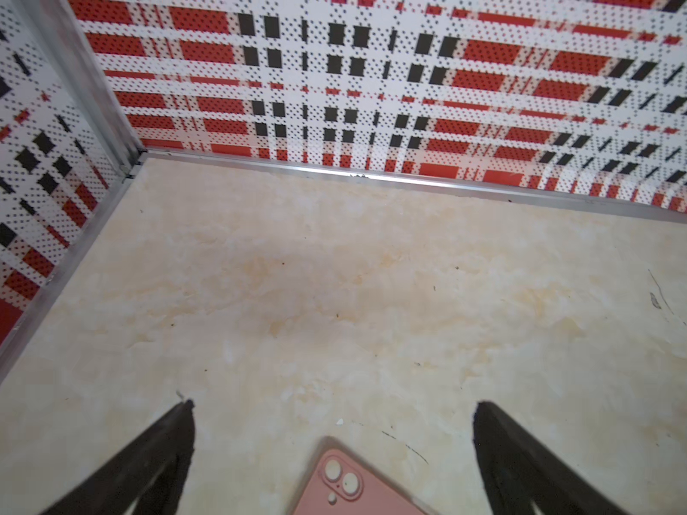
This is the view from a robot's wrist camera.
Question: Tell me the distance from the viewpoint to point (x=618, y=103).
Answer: 417 mm

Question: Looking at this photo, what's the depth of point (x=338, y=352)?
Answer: 316 mm

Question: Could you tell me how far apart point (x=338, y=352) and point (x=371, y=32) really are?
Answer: 359 mm

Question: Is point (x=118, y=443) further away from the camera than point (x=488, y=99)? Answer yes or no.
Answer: no

